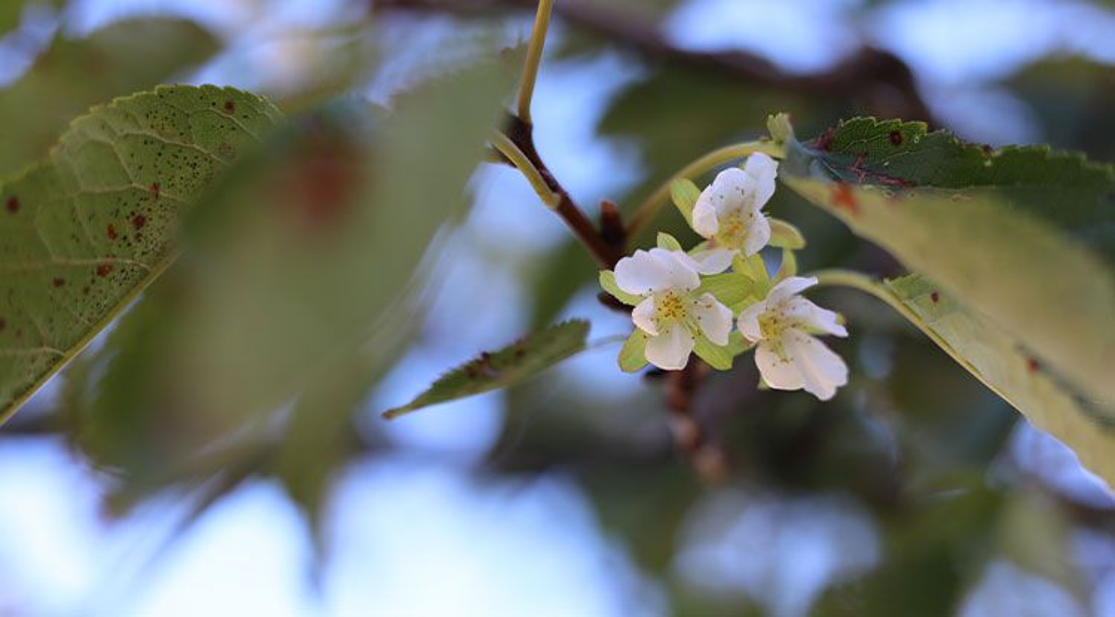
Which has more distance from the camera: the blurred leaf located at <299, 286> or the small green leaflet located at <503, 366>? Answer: the small green leaflet
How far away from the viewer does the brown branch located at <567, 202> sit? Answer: 19.5 centimeters
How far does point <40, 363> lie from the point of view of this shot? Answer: 17.3 centimeters
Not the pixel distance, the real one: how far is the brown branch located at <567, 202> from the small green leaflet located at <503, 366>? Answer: 3.1 centimeters
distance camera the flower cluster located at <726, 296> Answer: 19.4 centimeters
